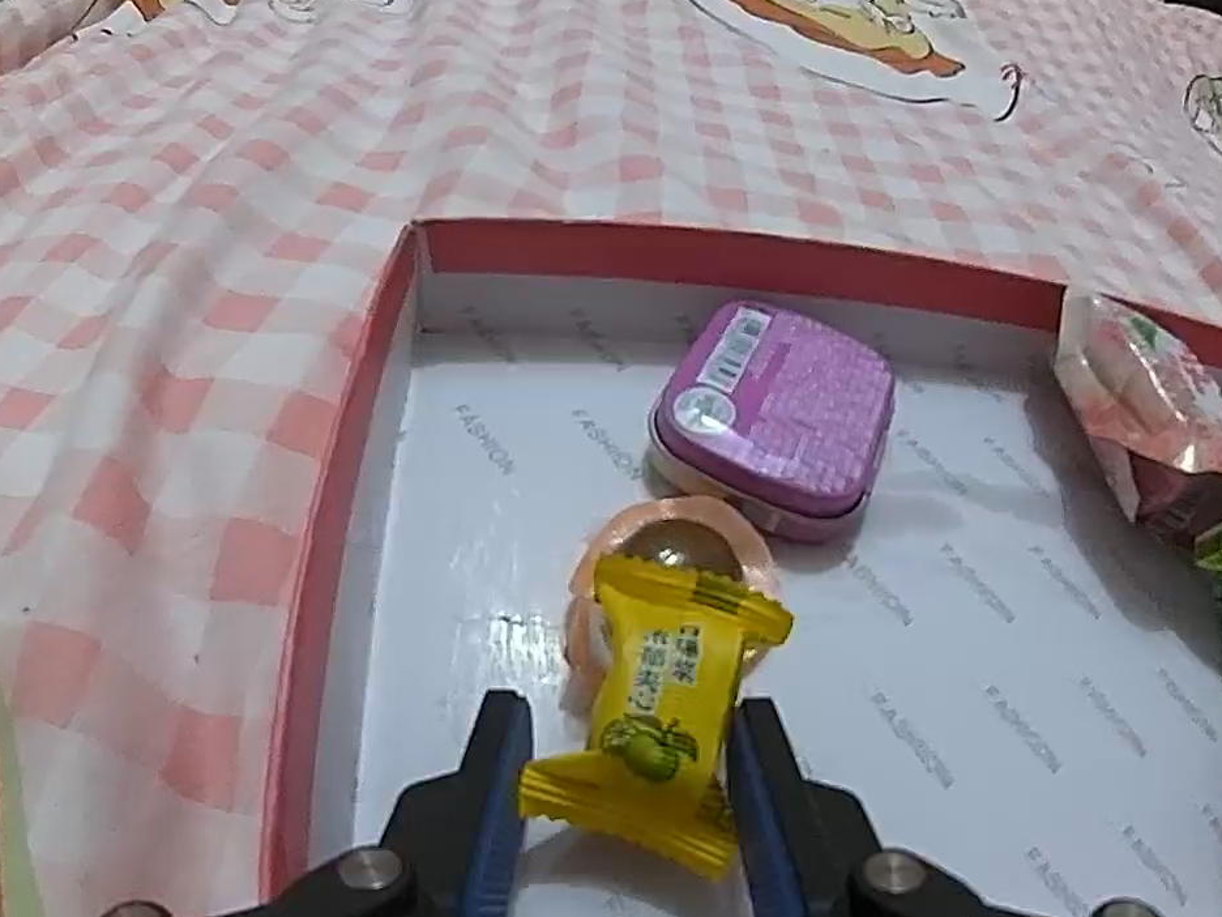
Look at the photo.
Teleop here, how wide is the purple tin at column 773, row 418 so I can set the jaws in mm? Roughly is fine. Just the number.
47
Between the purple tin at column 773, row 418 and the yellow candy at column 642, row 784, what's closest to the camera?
yellow candy
